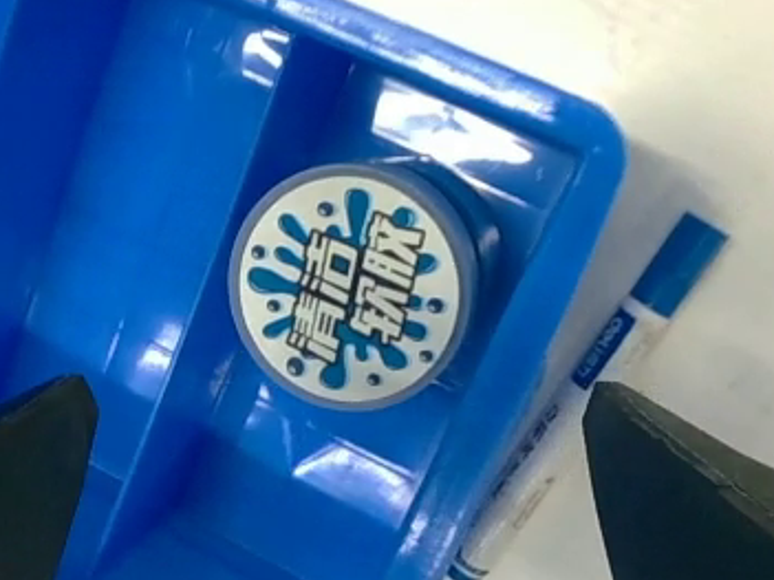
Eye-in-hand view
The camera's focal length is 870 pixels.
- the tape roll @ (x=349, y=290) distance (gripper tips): 7 cm
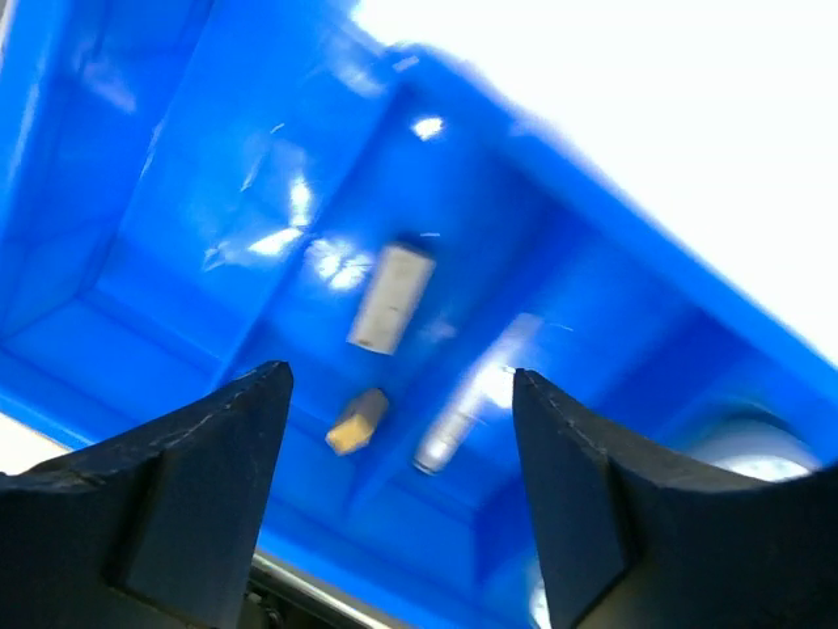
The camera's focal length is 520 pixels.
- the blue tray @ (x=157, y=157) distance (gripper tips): 16 cm
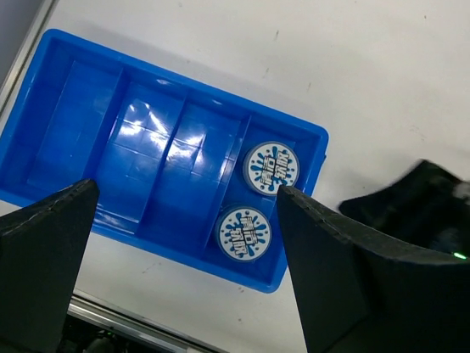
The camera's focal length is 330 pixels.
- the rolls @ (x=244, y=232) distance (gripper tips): 25 cm
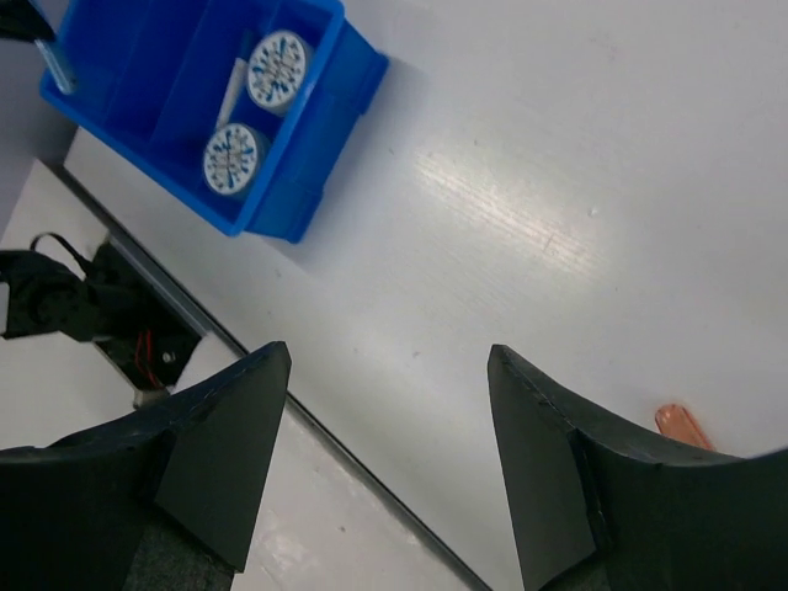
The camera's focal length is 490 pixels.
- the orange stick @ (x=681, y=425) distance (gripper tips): 25 cm
